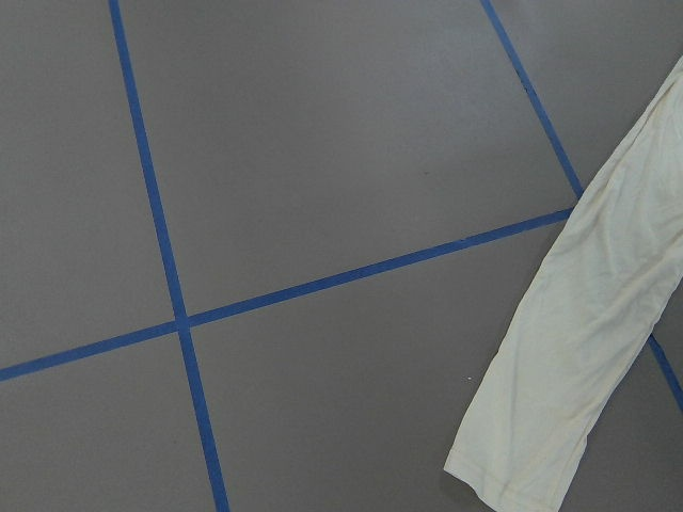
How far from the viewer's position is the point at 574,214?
482 mm

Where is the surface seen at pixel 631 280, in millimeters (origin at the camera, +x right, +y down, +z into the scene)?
(272, 20, 466)

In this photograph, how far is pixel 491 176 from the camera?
0.49m

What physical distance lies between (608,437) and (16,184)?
0.58 metres

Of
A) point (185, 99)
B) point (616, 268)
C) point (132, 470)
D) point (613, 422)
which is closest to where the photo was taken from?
point (132, 470)

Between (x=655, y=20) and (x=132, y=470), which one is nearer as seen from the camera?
(x=132, y=470)

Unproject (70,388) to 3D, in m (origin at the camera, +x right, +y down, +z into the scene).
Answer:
(-0.223, 0.107, 0.408)

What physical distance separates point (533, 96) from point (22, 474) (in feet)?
1.92

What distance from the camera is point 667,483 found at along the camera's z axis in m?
0.41

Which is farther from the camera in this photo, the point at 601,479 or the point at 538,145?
the point at 538,145

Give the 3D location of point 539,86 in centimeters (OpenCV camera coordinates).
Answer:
(21.2, -18.5, 53.3)

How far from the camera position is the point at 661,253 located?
476 millimetres

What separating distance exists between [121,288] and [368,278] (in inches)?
8.65

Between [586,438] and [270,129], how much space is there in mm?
404

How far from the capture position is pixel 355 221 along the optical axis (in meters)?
0.47

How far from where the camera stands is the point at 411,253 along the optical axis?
18.30 inches

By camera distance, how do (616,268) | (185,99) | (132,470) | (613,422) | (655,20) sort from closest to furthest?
1. (132,470)
2. (613,422)
3. (616,268)
4. (185,99)
5. (655,20)

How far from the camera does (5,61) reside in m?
0.50

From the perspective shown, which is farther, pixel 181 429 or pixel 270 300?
pixel 270 300

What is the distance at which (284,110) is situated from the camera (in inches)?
19.83

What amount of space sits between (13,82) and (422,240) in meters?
0.44

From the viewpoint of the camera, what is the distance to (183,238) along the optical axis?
17.91 inches

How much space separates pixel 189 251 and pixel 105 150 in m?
0.13
